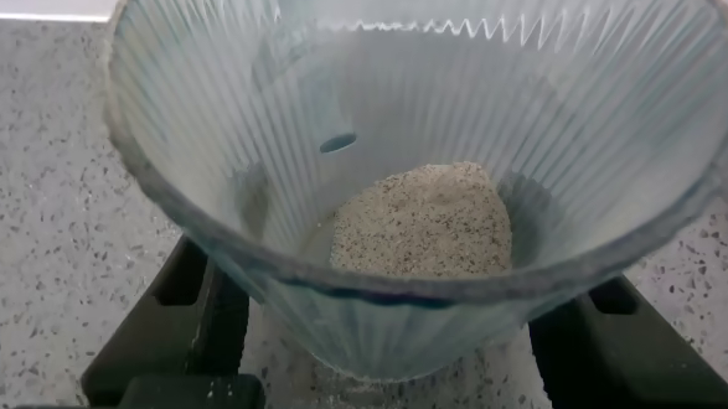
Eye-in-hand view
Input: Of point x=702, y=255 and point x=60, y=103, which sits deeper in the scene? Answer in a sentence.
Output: I'd go with point x=60, y=103.
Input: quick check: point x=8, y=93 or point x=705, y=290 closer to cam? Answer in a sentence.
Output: Point x=705, y=290 is nearer.
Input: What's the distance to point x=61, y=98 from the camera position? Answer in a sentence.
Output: That's 22.3 cm.
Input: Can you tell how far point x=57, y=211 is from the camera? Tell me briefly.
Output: 18.4 cm.
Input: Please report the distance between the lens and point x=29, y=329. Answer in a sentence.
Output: That's 15.5 cm.
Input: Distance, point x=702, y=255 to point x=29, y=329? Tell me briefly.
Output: Around 26.9 cm, point to point.
